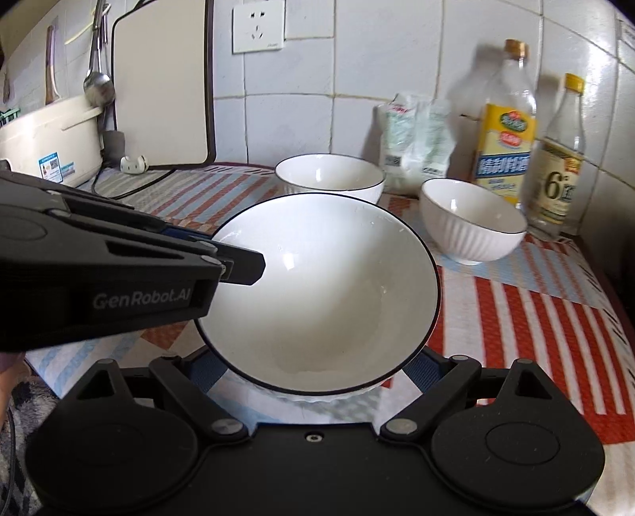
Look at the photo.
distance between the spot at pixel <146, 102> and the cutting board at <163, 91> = 5 cm
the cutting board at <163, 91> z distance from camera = 41 cm
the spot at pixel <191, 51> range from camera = 36 cm
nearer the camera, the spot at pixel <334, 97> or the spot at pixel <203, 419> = the spot at pixel <203, 419>
